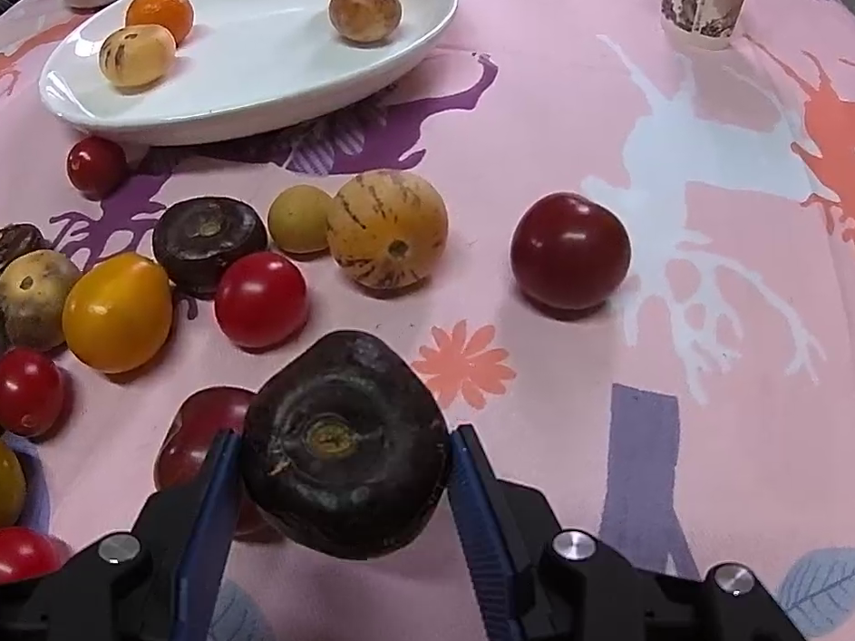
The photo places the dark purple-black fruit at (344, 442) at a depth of 4.3 inches.
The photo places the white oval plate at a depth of 12.0 inches.
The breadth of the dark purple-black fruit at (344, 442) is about 1.7 inches.
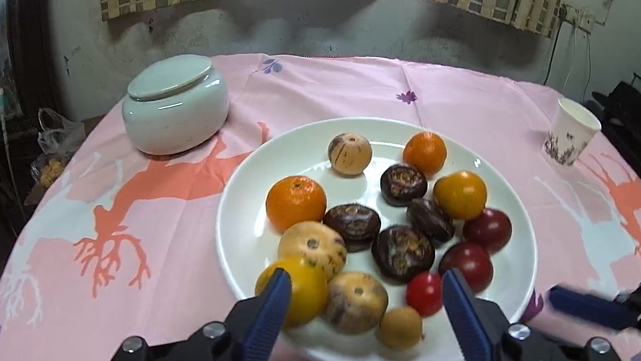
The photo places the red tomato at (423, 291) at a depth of 6.9 inches.
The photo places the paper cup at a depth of 12.0 inches.
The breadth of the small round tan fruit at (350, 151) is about 1.6 inches.
